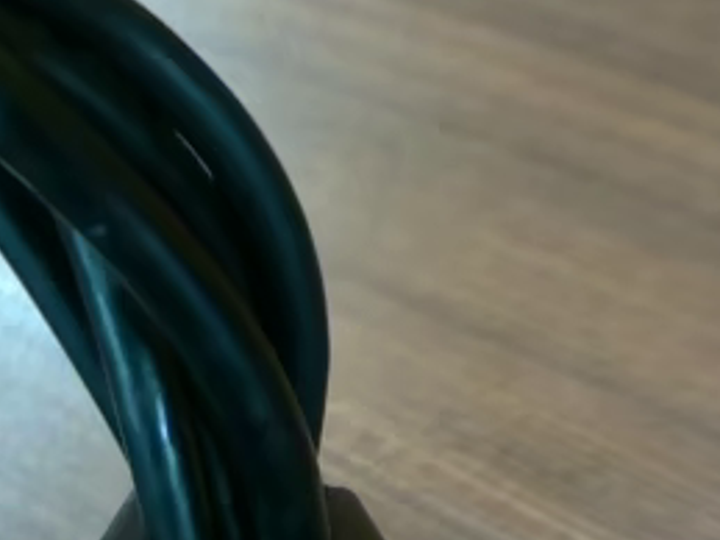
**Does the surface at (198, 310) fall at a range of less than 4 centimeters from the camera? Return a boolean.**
False

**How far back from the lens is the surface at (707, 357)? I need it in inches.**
11

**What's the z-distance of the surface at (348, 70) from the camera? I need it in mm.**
319

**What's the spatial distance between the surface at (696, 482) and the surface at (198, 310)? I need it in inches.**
10

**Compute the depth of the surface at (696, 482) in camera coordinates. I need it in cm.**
28

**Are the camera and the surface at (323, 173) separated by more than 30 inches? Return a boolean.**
False

